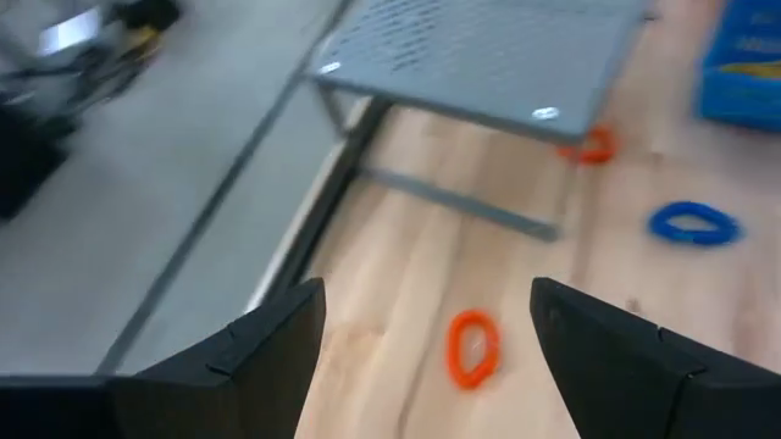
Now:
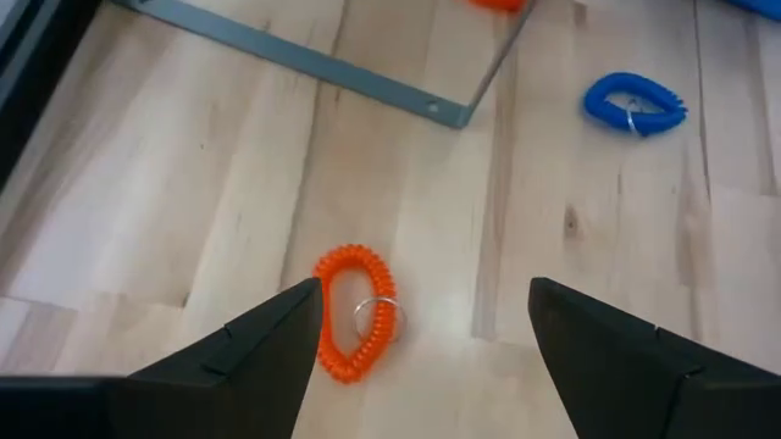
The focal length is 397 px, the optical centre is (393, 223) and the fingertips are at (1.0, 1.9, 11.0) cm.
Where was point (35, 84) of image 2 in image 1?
[323, 221]
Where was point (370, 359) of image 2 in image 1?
[481, 378]
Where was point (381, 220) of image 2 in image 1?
[494, 296]
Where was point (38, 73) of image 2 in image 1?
[325, 216]
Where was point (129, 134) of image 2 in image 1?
[360, 245]
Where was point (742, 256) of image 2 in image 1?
out of view
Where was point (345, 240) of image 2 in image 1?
[471, 306]
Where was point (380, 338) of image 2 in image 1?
[488, 366]
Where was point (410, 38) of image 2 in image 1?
[521, 183]
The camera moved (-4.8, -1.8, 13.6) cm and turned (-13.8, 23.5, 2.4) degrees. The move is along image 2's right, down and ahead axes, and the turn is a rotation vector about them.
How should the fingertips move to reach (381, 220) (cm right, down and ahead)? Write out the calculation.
In image 1: (494, 296)
Lens distortion: small
Corrected for the turn = (494, 296) rotated by (13.8, -23.5, -2.4) degrees = (328, 197)
Disparity in x = 328 - 381 = -53 px
Pixels from centre = 328 - 393 = -65 px
Depth = (focal length * move right - pixels from centre * move ahead) / disparity = (397 * (-4.8) - (-65) * 13.6) / (-53) = (-1905.6 - (-884)) / (-53) = -1021.6 / (-53) = 19.3 cm
Right of the camera = (x - centre x) * depth / focal length = (381 - 393) * 19.3 / 397 = -0.6 cm
Down from the camera = (y - centre y) * depth / focal length = (220 - 223) * 19.3 / 397 = -0.1 cm
Offset = (right, down, depth) - fingertips = (-0.6, -0.1, 19.3) - (1.0, 1.9, 11.0) = (-1.6, -2.0, 8.3) cm
Between the fingers? no
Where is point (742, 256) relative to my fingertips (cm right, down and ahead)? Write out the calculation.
In image 1: out of view, so can't triangulate
Depth: about 21.6 cm
Right of the camera: about 19.3 cm
Down from the camera: about 1.9 cm
Offset = (right, down, depth) - fingertips = (19.3, 1.9, 21.6) - (1.0, 1.9, 11.0) = (18.3, 0.0, 10.6) cm
Between the fingers? no
